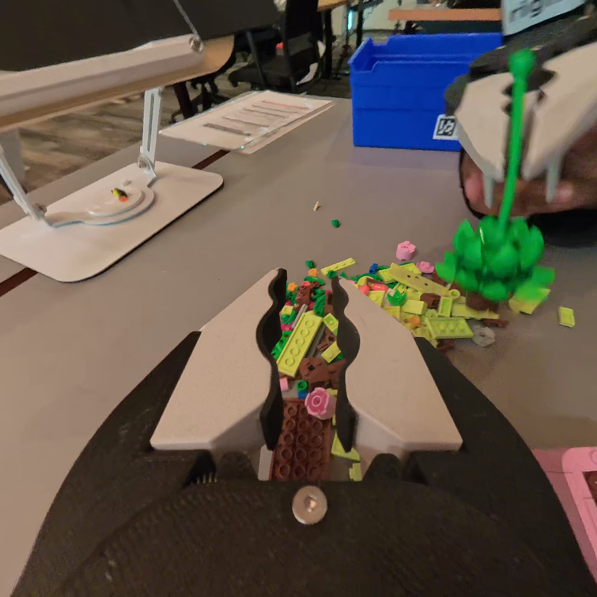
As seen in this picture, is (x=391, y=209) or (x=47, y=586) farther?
(x=391, y=209)

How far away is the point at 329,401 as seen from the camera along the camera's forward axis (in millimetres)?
165

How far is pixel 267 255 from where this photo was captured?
29.0cm

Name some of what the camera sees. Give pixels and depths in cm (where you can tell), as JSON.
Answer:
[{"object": "blue bin", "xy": [400, 89], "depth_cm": 37.5}, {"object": "brown plate", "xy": [302, 443], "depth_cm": 16.5}, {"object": "pink flower", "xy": [319, 402], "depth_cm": 17.1}, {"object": "clear sheet holder", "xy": [253, 115]}]

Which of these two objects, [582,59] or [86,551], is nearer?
[86,551]

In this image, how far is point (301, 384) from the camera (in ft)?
0.620

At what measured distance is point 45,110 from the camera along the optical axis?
22.1 cm

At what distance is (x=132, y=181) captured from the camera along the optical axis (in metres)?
0.402

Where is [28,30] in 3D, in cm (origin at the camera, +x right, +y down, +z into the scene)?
(-17.7, -17.6, 21.0)

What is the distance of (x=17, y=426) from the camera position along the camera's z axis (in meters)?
0.193

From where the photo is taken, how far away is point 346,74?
10.932 ft

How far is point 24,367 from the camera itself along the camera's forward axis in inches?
8.80

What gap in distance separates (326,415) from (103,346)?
0.586 feet

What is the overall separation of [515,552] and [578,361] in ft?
0.693

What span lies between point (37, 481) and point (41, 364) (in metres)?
0.087

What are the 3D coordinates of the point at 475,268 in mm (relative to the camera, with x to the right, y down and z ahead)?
(80, -13, 127)

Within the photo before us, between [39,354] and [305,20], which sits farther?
[305,20]

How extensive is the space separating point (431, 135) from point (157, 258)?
39.5 cm
